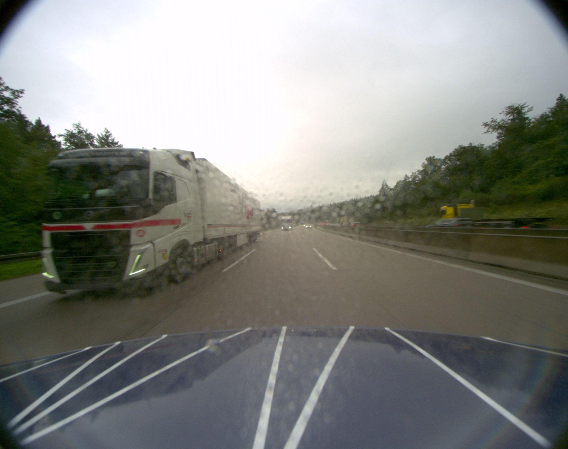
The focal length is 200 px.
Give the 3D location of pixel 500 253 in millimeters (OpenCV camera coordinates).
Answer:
(6854, 835, 6344)

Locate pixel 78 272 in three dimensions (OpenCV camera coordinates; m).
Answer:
(-4.63, 1.03, 4.48)

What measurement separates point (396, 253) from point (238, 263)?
8.13 meters

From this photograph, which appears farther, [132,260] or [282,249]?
[282,249]

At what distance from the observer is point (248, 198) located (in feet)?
47.3

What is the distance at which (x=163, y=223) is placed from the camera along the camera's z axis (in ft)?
16.0

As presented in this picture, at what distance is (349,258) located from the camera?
9701 mm

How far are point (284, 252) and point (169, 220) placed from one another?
306 inches

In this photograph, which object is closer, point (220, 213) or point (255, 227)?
point (220, 213)

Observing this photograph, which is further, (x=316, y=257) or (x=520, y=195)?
(x=520, y=195)

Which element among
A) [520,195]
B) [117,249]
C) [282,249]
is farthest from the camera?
[520,195]

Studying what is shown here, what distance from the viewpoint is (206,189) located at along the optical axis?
7218 millimetres

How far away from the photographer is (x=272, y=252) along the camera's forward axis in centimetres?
1240

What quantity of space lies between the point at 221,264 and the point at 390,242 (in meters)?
10.7

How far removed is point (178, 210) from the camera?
5519 millimetres

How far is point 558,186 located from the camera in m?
24.7

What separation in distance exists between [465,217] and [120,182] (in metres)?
28.5

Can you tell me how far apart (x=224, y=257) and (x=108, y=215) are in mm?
5465

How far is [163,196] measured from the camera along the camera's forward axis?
5292 millimetres

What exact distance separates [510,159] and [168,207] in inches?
3119

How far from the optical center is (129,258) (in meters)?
4.28

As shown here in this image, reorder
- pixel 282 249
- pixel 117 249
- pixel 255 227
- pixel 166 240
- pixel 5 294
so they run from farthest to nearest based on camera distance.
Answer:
pixel 255 227 > pixel 282 249 > pixel 5 294 > pixel 166 240 > pixel 117 249

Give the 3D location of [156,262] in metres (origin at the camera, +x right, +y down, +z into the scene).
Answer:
(-2.97, 0.81, 4.60)
